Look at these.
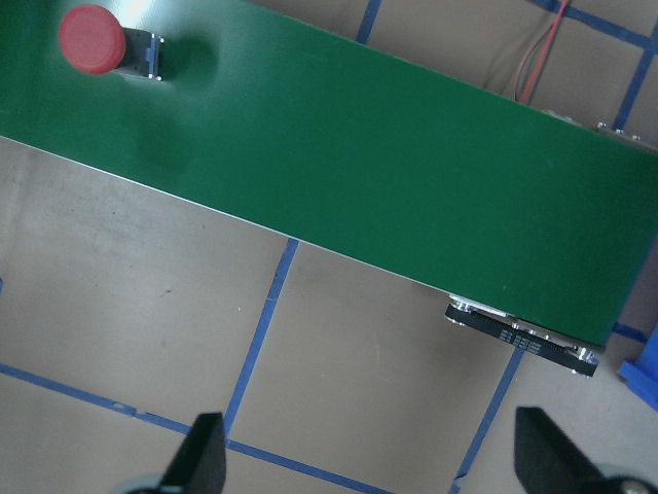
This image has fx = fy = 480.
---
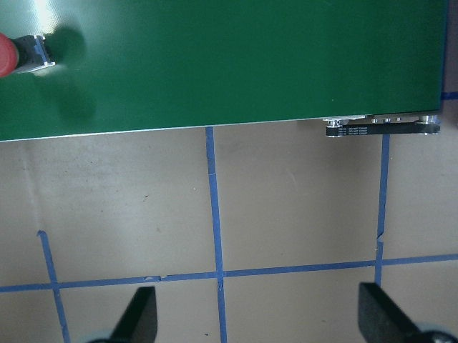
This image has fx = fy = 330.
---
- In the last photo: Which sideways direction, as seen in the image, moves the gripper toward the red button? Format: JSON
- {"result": "left"}
